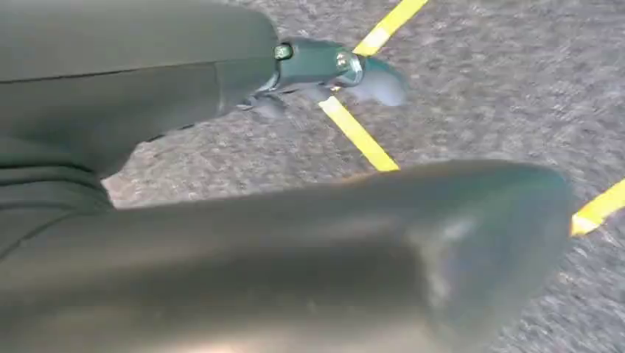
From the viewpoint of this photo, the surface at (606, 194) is 64.5 cm away.
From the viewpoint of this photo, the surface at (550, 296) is 68.1 cm away.
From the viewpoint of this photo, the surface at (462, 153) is 71.7 cm away.
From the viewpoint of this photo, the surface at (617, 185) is 64.2 cm away.
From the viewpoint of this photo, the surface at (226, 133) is 85.9 cm away.
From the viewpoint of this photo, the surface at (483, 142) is 70.5 cm away.
